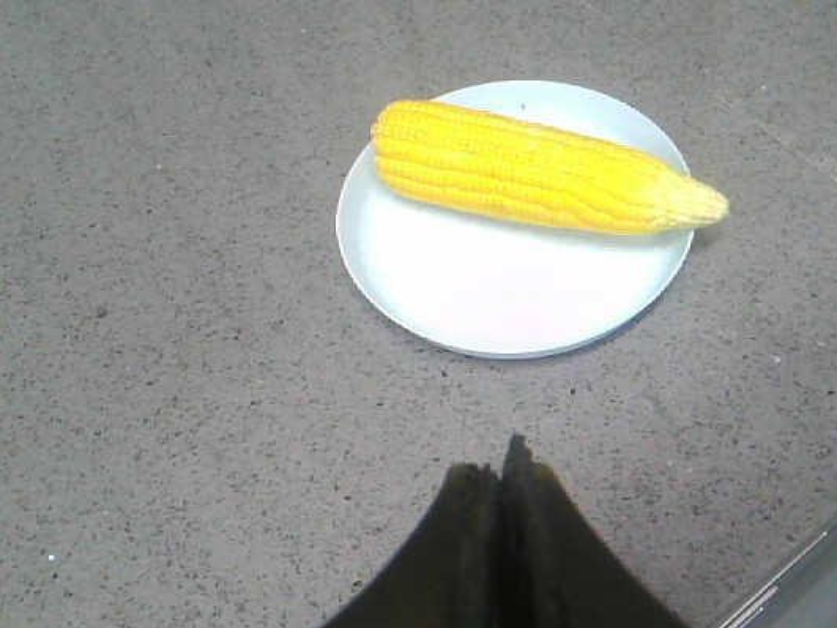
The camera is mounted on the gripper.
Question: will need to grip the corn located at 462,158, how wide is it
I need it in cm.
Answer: Approx. 4.5cm

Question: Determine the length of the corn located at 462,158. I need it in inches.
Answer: Approx. 7.0in

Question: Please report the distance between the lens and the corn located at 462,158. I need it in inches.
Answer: Approx. 14.9in

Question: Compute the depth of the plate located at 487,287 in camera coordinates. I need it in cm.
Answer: Approx. 38.6cm

